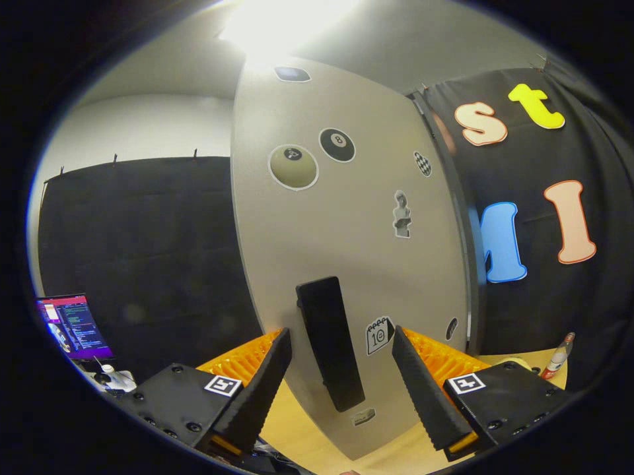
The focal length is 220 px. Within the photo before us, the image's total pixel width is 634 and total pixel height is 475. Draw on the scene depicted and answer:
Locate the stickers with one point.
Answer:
(379, 335)

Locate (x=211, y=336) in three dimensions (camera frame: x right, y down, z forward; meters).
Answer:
(-0.497, 0.498, 0.797)

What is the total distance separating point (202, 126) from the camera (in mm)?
1158

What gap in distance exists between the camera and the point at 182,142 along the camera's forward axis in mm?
1038

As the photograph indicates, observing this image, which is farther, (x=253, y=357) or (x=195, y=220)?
(x=195, y=220)

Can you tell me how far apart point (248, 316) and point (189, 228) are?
55.7 centimetres

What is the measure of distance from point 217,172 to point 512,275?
4.643ft

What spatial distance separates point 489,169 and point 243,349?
0.756 metres

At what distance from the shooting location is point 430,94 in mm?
571

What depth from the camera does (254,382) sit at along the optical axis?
7.6cm

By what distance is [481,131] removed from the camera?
46.8 cm

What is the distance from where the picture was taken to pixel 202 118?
46.01 inches

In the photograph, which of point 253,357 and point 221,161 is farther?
point 221,161

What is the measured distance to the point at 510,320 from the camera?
0.440 metres

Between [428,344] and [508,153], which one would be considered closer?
[428,344]

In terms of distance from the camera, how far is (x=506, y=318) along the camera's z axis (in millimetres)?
452

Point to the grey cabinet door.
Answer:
(339, 218)

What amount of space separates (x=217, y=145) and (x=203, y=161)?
10.15 inches

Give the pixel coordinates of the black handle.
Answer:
[329,342]

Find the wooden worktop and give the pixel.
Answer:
(306, 436)

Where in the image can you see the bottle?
(556, 356)

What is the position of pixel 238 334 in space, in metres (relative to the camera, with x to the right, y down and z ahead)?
(-0.385, 0.514, 0.879)
